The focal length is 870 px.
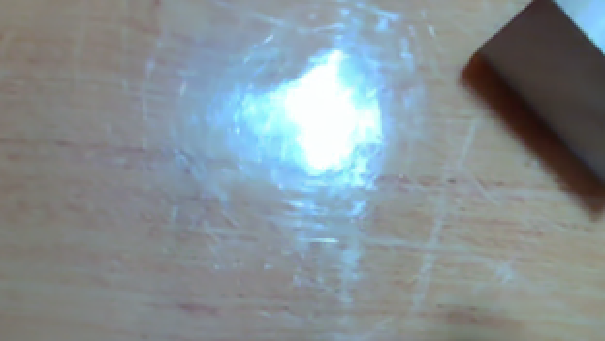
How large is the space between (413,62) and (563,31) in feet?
0.186

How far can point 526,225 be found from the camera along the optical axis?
0.271m

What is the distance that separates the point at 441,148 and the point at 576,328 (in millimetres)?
67

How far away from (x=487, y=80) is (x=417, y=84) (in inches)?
0.83

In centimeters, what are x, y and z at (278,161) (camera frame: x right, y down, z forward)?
(-0.7, -0.3, 26.5)

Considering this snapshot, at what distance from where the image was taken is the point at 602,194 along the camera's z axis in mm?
274

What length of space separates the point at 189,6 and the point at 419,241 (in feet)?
0.326

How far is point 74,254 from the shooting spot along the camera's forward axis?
0.839 ft

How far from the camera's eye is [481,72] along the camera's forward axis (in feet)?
0.900

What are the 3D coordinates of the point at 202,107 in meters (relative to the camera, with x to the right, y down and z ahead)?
(-0.030, -0.019, 0.264)

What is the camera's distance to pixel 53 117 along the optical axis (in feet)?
0.850

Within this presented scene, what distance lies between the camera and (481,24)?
0.905 ft

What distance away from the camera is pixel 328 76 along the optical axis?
0.269 metres

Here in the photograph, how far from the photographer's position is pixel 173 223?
260 mm

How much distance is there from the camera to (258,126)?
0.266 metres

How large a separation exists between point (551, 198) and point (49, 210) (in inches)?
5.94

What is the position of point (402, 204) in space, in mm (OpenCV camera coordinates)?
(30, 10, 268)

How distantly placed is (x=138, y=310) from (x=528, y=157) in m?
0.126
